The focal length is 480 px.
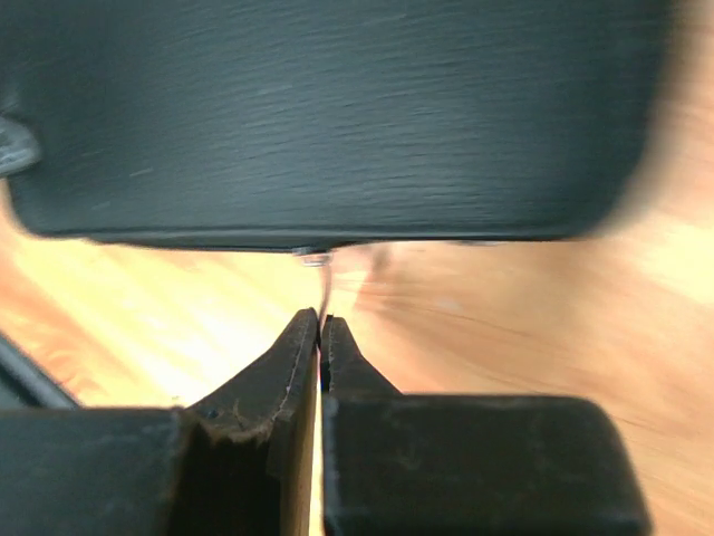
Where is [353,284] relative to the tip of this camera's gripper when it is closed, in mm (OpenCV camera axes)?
(10, -12, 17)

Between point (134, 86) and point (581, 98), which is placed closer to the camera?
point (581, 98)

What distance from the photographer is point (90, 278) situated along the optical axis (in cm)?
22.9

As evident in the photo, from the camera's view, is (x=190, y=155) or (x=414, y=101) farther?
(x=190, y=155)

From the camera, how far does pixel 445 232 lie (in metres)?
0.136

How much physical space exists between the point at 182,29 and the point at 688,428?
187 mm

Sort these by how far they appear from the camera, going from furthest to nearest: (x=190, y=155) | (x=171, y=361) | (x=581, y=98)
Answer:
(x=171, y=361), (x=190, y=155), (x=581, y=98)

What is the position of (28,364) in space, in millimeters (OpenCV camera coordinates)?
(-201, 59, 284)

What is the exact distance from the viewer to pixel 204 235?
15.7cm

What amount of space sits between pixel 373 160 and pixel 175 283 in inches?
4.49

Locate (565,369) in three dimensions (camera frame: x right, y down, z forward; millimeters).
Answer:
(61, 30, 142)

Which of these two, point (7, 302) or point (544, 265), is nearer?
point (544, 265)

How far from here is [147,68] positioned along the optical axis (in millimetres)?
153

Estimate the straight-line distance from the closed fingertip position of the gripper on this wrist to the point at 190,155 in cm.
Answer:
6.9

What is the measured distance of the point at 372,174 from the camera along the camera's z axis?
13.6cm

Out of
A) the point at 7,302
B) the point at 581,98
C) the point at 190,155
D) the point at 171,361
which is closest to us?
the point at 581,98

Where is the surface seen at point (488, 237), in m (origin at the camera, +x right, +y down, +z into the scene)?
(0.037, -0.009, 0.136)

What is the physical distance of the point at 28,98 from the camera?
17.4cm

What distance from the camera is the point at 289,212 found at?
145mm

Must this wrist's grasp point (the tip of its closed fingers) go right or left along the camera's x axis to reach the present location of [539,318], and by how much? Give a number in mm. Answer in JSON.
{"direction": "right", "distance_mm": 64}

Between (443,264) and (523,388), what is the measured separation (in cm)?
4.5

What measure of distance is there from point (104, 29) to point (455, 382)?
0.546 feet

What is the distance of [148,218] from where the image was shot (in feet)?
0.532

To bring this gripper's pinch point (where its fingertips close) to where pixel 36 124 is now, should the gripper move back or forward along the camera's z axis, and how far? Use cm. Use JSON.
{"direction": "forward", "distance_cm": 2.5}

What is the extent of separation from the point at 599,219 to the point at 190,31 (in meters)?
0.132

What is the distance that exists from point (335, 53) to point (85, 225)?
0.366ft

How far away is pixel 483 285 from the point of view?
5.77 inches
